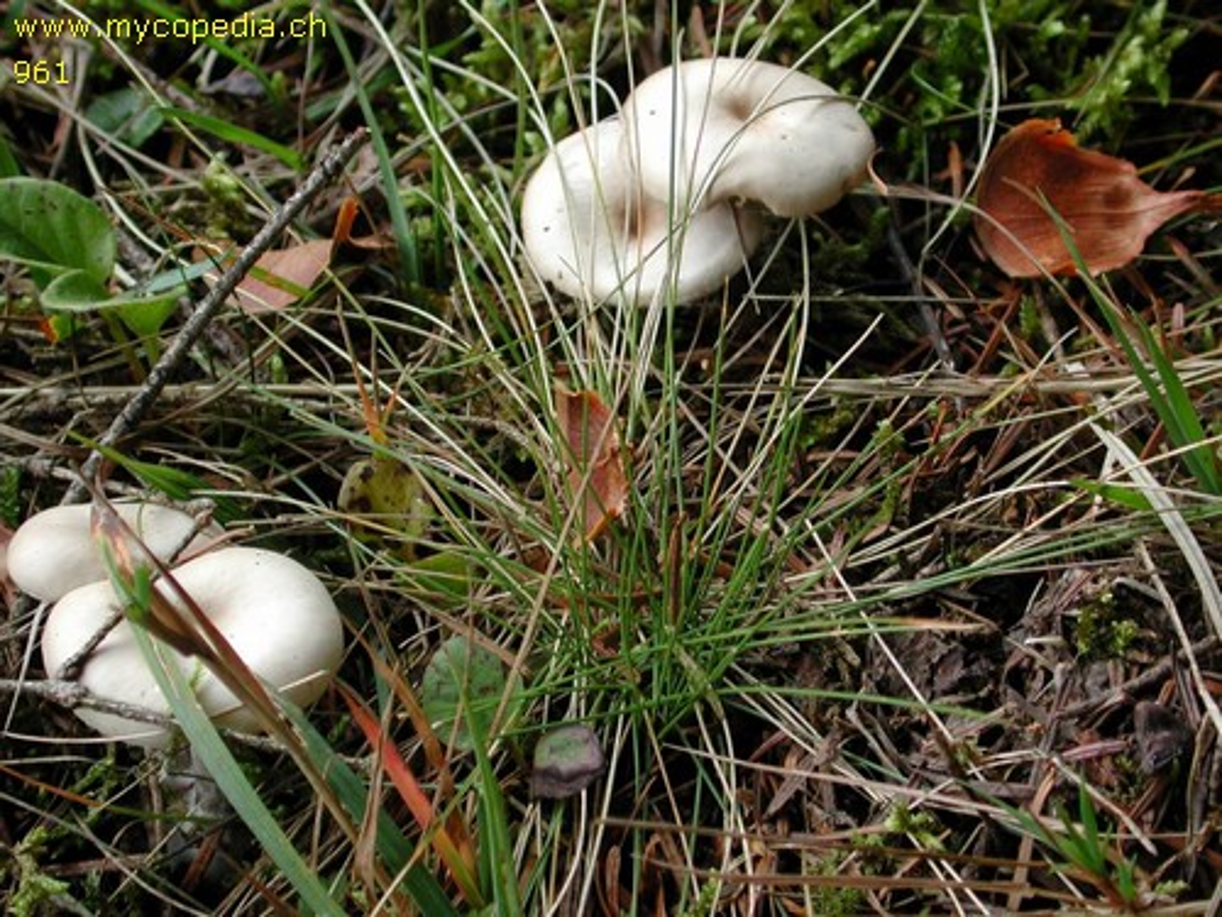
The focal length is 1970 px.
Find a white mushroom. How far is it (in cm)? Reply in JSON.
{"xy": [240, 612], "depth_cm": 32.8}
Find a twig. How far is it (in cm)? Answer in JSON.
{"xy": [211, 306], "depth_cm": 35.9}
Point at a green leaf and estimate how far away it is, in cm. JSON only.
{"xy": [101, 299], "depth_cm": 35.6}
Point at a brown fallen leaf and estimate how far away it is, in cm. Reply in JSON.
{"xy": [299, 265], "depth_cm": 38.4}
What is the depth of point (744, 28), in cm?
39.4
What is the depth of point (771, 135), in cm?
35.4
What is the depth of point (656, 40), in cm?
40.4
